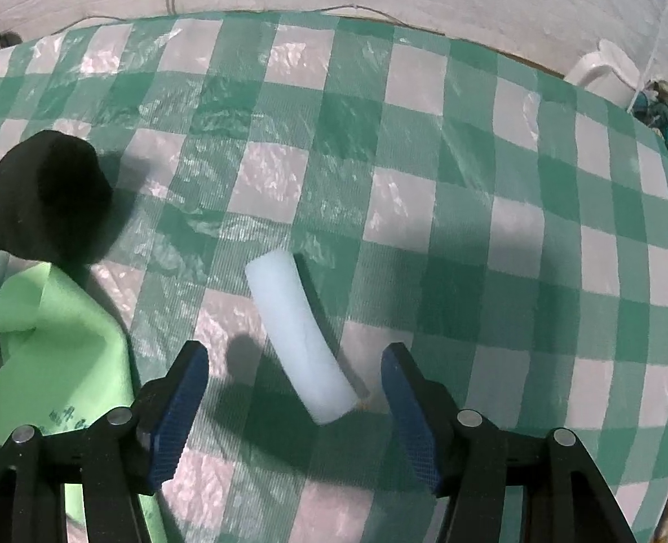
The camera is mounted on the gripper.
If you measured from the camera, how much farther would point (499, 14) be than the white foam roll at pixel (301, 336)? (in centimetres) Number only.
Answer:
37.9
